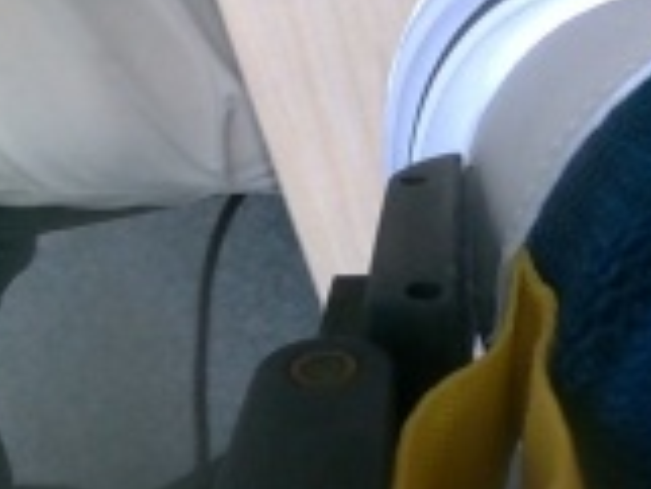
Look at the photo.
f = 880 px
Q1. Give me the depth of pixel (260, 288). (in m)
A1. 1.205 m

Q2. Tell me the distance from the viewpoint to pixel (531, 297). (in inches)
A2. 3.2 in

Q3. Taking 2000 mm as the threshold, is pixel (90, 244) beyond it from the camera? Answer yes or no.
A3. no

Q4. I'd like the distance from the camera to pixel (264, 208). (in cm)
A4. 116.3 cm

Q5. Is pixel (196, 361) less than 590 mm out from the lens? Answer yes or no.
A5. no

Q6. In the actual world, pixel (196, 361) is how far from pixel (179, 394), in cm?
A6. 5.7 cm

